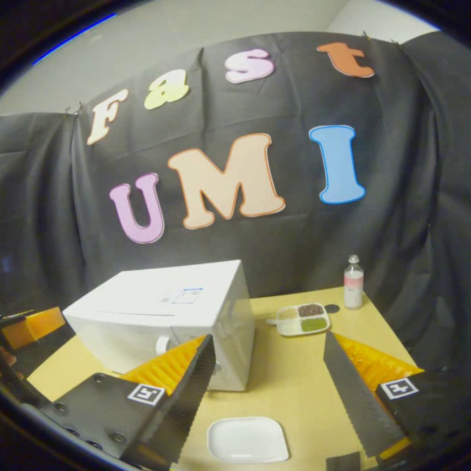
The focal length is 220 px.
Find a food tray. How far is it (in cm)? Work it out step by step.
Pixel: (303, 319)
Edge pixels: (274, 323), (329, 316)
Apparent size = sqrt((329 - 274)^2 + (323 - 316)^2) = 55 px
Actual size ≈ 16.7 cm
Depth = focal length * actual size / apparent size = 220 * 16.7 / 55 = 66.8 cm
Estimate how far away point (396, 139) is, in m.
0.584
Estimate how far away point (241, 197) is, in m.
0.709
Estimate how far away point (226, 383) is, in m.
0.343
